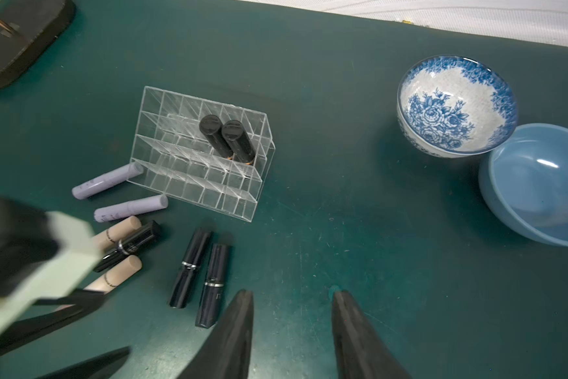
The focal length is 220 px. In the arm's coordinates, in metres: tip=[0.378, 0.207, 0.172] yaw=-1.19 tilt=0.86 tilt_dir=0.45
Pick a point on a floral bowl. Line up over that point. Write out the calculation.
Floral bowl: at (455, 106)
Where the gripper would land: (299, 287)
Offset right in the image ≈ 0.197 m
Offset up in the image ≈ 0.196 m
Image right, in the arm's axes = (cos(yaw), sin(yaw)) = (cos(-1.19), sin(-1.19)) = (0.372, -0.928)
Image up, in the arm's axes = (-sin(yaw), cos(yaw)) = (0.928, 0.372)
Move = offset right · image right + offset up · image up = 0.197 · (0.372, -0.928) + 0.196 · (0.928, 0.372) = (0.255, -0.110) m
New position = tip + move = (0.378, 0.207) + (0.255, -0.110) = (0.633, 0.097) m
Length of the move = √(0.255² + (-0.110)²) = 0.278 m
Lined up before moving (within 0.02 m)? 0.278 ≥ 0.02, so no
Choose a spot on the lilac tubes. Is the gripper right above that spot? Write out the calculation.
Lilac tubes: at (108, 181)
Where the gripper would land: (299, 287)
Offset right in the image ≈ -0.245 m
Offset up in the image ≈ 0.113 m
Image right, in the arm's axes = (cos(yaw), sin(yaw)) = (cos(-1.19), sin(-1.19)) = (0.372, -0.928)
Image up, in the arm's axes = (-sin(yaw), cos(yaw)) = (0.928, 0.372)
Move = offset right · image right + offset up · image up = -0.245 · (0.372, -0.928) + 0.113 · (0.928, 0.372) = (0.014, 0.269) m
New position = tip + move = (0.378, 0.207) + (0.014, 0.269) = (0.392, 0.476) m
Length of the move = √(0.014² + 0.269²) = 0.269 m
Lined up (within 0.02 m)? 0.269 ≥ 0.02, so no
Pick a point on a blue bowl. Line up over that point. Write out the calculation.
Blue bowl: at (543, 184)
Where the gripper would land: (299, 287)
Offset right in the image ≈ 0.280 m
Offset up in the image ≈ 0.103 m
Image right, in the arm's axes = (cos(yaw), sin(yaw)) = (cos(-1.19), sin(-1.19)) = (0.372, -0.928)
Image up, in the arm's axes = (-sin(yaw), cos(yaw)) = (0.928, 0.372)
Move = offset right · image right + offset up · image up = 0.280 · (0.372, -0.928) + 0.103 · (0.928, 0.372) = (0.200, -0.222) m
New position = tip + move = (0.378, 0.207) + (0.200, -0.222) = (0.578, -0.015) m
Length of the move = √(0.200² + (-0.222)²) = 0.299 m
Lined up before moving (within 0.02 m)? 0.299 ≥ 0.02, so no
